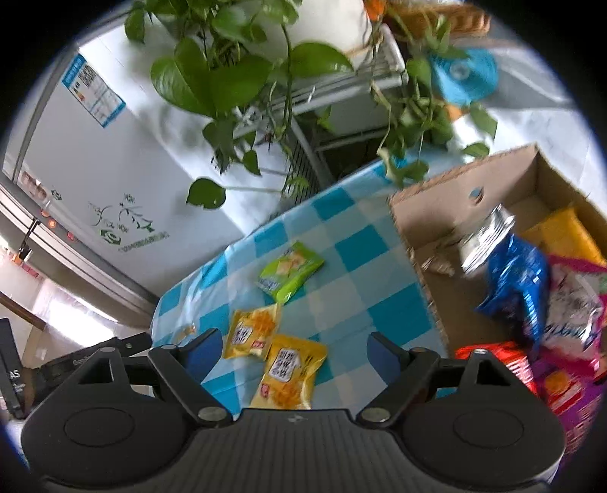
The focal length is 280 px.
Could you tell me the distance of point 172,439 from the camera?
0.144 ft

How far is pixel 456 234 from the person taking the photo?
26.0 centimetres

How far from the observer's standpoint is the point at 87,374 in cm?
6.2

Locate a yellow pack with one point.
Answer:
(565, 235)

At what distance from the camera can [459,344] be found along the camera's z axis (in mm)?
205

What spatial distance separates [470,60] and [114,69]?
456 millimetres

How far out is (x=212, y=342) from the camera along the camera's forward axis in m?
0.12

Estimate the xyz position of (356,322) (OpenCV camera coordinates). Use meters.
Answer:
(0.063, 0.064, 0.279)

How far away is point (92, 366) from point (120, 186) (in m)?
0.43

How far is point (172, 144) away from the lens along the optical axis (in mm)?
332

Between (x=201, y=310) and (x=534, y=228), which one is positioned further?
(x=201, y=310)

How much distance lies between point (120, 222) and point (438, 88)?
0.60 meters

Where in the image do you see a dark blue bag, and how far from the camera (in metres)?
(519, 280), 0.154 metres

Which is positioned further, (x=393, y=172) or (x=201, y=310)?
(x=201, y=310)

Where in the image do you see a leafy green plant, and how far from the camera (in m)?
(212, 76), 0.206 m

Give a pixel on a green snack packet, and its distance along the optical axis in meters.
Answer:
(290, 271), 0.350 meters

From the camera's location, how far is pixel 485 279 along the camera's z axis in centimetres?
22.1

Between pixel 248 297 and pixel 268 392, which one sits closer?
pixel 268 392

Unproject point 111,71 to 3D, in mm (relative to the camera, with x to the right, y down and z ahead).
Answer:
(-225, -231, 235)

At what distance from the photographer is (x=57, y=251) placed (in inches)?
22.77

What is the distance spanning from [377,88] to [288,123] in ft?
0.36
